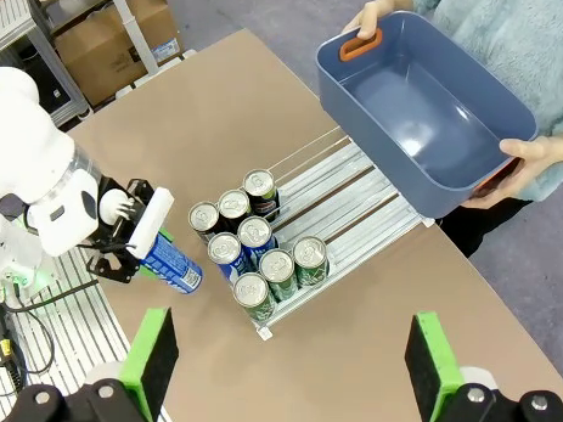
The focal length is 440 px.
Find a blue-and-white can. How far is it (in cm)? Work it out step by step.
Location: (169, 264)
Edge pixels: (164, 279), (183, 253)
Size in pixels = sqrt((183 - 164)^2 + (279 - 253)^2) = 32 px
Real size ≈ 4.6 cm
Depth = focal length * real size / size in pixels = 440 * 4.6 / 32 = 63.2 cm
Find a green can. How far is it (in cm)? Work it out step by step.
Location: (251, 291)
Edge pixels: (243, 307), (267, 286)
Size in pixels = sqrt((267 - 243)^2 + (307 - 286)^2) = 32 px
Real size ≈ 4.6 cm
Depth = focal length * real size / size in pixels = 440 * 4.6 / 32 = 63.2 cm
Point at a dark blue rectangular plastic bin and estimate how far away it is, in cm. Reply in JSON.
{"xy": [428, 114], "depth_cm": 63.1}
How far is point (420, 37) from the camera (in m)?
0.625
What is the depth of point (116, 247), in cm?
48.8
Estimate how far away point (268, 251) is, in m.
0.680
